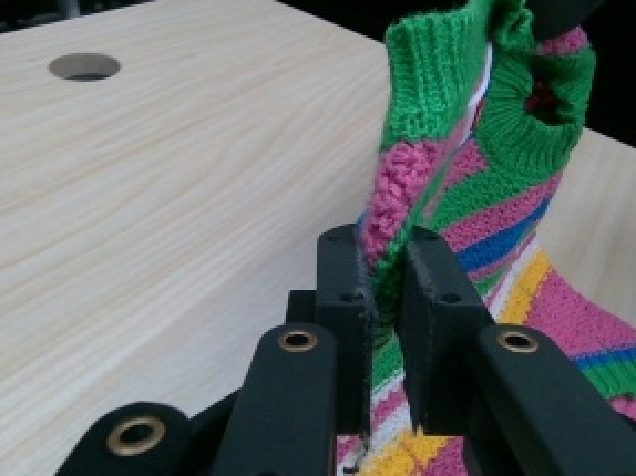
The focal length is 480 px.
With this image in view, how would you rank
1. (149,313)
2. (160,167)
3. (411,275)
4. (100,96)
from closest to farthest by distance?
1. (411,275)
2. (149,313)
3. (160,167)
4. (100,96)

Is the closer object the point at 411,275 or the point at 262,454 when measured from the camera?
the point at 262,454

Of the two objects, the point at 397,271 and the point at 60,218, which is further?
the point at 60,218

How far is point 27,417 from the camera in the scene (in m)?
0.177

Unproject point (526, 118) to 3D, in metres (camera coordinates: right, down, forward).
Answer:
(0.078, -0.045, 0.177)

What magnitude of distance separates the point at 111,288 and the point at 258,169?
0.387ft

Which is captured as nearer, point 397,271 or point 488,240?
point 397,271

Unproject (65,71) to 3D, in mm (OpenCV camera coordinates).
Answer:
(-191, -126, 368)

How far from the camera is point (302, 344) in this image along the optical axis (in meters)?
0.071

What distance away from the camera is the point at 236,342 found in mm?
211

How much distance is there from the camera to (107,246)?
0.241 m

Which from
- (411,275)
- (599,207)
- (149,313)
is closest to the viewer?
(411,275)

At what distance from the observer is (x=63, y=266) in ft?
0.751

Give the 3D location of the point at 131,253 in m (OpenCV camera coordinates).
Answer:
(-0.091, 0.008, 0.240)

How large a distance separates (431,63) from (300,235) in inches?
6.79

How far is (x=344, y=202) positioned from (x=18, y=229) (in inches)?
6.76

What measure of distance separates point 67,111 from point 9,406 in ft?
0.689

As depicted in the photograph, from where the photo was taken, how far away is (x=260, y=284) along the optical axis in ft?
0.772

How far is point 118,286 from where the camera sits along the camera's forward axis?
8.84 inches

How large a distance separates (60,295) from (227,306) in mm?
73

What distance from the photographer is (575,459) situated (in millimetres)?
48

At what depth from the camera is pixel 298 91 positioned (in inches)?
15.08

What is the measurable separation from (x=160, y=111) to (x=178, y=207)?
10.3 cm
